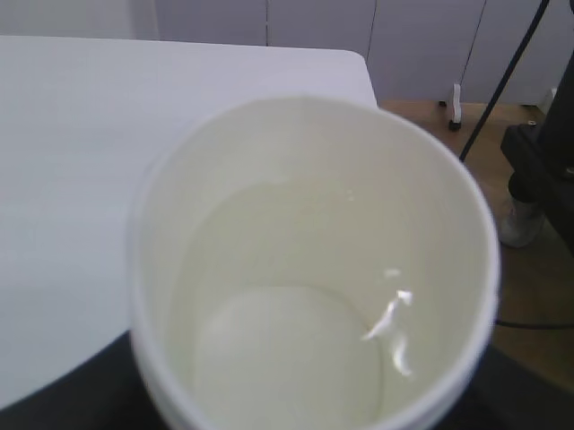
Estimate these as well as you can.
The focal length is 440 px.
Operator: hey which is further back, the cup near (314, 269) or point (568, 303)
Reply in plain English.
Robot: Between point (568, 303) and the cup near (314, 269), the one that lies farther from the camera is point (568, 303).
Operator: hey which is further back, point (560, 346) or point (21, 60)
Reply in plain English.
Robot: Between point (21, 60) and point (560, 346), the one that lies farther from the camera is point (560, 346).
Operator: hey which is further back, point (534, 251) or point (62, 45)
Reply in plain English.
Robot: Between point (62, 45) and point (534, 251), the one that lies farther from the camera is point (534, 251).
